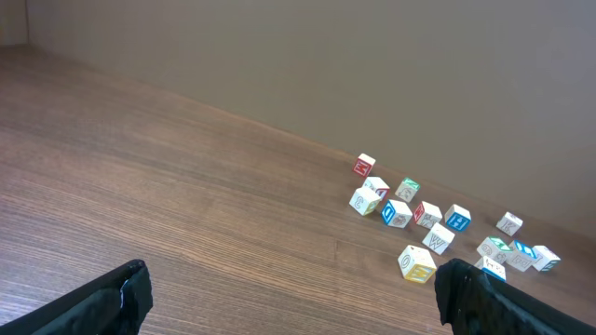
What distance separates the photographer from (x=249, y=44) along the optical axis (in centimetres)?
55.1

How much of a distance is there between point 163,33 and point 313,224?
44.9cm

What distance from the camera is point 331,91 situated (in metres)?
0.582

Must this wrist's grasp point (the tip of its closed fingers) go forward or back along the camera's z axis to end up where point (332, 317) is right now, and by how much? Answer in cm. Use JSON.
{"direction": "forward", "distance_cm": 19.4}

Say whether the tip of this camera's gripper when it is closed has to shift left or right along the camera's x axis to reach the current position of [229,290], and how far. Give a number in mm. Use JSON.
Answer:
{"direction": "left", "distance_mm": 63}

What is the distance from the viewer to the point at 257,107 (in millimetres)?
610

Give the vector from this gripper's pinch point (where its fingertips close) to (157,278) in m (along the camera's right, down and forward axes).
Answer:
(-0.122, 0.063, 0.168)

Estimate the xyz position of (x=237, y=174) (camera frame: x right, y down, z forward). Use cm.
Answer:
(-8.9, 0.9, 43.7)

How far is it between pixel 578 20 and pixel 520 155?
249 millimetres

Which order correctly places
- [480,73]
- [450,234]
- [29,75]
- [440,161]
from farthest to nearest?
[440,161]
[480,73]
[29,75]
[450,234]

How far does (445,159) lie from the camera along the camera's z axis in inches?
24.94

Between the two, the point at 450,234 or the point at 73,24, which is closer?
the point at 450,234

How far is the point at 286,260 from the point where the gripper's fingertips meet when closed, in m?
0.245

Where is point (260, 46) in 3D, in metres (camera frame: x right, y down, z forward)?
(-0.070, -0.224, 0.551)

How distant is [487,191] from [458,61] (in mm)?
302

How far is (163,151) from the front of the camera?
425 mm

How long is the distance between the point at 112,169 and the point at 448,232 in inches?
18.01

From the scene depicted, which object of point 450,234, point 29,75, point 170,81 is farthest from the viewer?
point 170,81

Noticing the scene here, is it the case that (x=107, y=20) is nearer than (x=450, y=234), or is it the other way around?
(x=450, y=234)

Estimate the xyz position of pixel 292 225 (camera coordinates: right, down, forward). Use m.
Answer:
(-0.007, 0.072, 0.383)

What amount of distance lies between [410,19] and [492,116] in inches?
9.89

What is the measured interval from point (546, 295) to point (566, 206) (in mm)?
344

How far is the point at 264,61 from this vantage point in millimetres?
565

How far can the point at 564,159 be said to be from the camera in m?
0.612

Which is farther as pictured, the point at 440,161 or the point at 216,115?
the point at 440,161

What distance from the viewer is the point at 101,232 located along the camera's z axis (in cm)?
28.3

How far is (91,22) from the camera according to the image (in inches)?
21.82
